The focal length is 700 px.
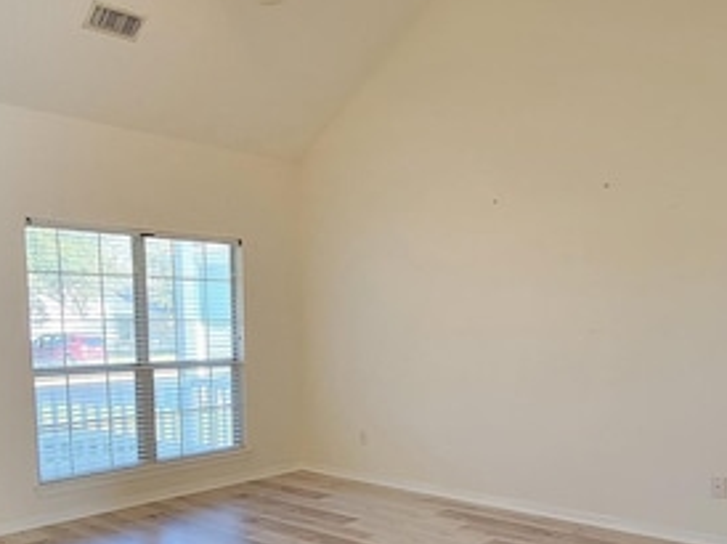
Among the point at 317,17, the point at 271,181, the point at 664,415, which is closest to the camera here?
the point at 664,415

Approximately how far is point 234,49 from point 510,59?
1802mm

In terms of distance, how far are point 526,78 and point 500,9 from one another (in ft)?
1.64

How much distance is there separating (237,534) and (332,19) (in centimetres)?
343

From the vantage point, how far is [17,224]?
4.45 metres

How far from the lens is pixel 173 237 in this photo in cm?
531

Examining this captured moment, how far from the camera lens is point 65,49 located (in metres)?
4.29

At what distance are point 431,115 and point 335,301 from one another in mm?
1640

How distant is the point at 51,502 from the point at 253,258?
95.5 inches

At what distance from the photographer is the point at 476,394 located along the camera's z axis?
4.92 meters

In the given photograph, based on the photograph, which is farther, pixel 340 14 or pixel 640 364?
pixel 340 14

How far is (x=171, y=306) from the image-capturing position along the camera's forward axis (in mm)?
5315

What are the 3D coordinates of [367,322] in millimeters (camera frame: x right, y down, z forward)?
(23, 447, 5658)

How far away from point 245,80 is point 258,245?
131 cm

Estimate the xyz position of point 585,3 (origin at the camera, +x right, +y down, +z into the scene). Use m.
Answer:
(1.32, -1.55, 4.57)

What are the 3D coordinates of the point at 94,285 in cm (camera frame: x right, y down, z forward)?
(-188, 13, 488)

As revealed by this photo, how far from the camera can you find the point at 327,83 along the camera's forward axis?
5.55 meters

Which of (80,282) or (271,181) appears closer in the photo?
(80,282)

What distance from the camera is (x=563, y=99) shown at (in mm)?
4639

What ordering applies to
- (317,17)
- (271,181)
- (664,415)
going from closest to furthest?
1. (664,415)
2. (317,17)
3. (271,181)

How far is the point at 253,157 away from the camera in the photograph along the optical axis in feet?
19.3

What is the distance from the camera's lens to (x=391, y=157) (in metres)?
5.55
